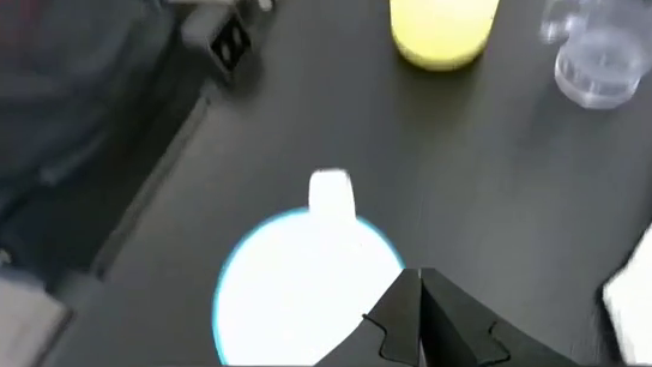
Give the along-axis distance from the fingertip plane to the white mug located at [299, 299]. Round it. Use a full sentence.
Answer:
In the gripper's forward direction, the gap from the tips to the white mug located at [299, 299] measures 0.05 m.
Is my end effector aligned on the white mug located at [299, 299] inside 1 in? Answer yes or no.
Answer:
No.
